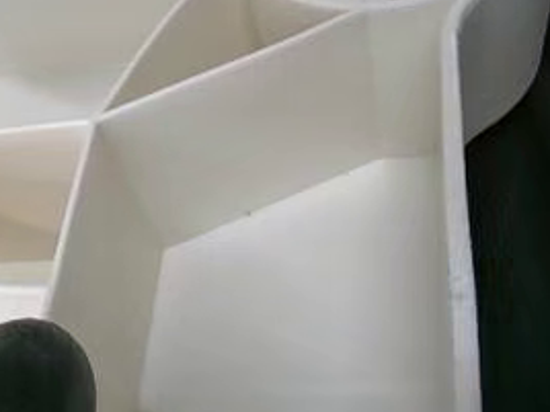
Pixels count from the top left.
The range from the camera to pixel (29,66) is 20.5 cm.
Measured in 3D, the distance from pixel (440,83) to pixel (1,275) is 8.6 cm.
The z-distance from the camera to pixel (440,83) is 14.3 cm.
